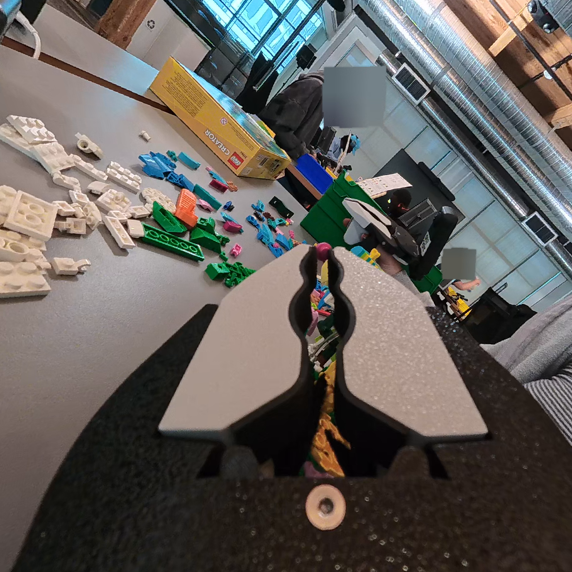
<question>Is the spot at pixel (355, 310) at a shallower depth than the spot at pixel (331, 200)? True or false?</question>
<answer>True</answer>
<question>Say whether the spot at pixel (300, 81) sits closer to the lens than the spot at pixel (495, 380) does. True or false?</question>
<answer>False</answer>
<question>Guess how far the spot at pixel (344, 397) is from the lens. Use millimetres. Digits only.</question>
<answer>70</answer>
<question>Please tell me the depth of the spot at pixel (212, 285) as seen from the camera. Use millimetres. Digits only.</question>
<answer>254</answer>
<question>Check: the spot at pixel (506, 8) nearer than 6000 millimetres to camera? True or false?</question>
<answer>True</answer>
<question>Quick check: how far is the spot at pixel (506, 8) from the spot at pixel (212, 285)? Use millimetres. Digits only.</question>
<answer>5385</answer>
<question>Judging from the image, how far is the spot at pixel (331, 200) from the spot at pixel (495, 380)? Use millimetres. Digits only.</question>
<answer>563</answer>
